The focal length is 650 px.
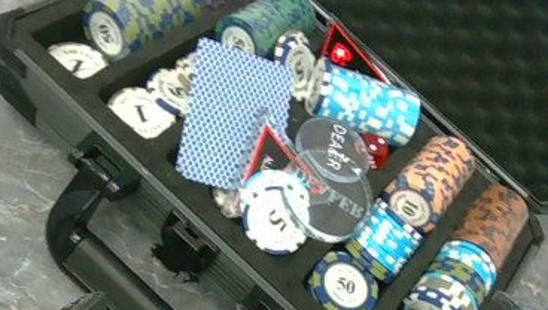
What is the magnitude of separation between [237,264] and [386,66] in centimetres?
22.2

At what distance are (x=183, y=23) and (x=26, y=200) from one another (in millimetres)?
149

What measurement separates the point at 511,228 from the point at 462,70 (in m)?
0.14

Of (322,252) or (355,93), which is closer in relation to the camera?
(322,252)

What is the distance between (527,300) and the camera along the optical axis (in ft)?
1.57

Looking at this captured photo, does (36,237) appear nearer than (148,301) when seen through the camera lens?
No

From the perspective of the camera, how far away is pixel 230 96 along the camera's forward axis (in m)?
0.39

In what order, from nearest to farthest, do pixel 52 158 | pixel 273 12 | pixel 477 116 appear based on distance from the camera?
pixel 52 158, pixel 273 12, pixel 477 116

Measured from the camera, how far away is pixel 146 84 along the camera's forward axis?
0.41 meters

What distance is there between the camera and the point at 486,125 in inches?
19.20

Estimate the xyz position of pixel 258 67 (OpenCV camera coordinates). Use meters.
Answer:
(-0.009, -0.052, 0.406)

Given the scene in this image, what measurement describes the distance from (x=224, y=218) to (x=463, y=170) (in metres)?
0.18

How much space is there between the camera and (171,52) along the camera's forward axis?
0.41 meters

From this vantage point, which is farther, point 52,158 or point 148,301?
point 52,158

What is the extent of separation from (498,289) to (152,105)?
0.803 feet

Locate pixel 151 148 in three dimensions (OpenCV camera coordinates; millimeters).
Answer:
(-68, -3, 363)

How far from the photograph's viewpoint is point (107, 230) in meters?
0.39

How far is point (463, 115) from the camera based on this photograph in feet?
1.61

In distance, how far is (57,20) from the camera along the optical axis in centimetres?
39.4

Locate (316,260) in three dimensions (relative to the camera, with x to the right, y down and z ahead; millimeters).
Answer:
(24, 59, 358)

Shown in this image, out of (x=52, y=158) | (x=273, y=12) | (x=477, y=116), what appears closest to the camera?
(x=52, y=158)

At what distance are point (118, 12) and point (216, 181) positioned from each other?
0.376 feet

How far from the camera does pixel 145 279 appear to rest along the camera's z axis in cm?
37.5
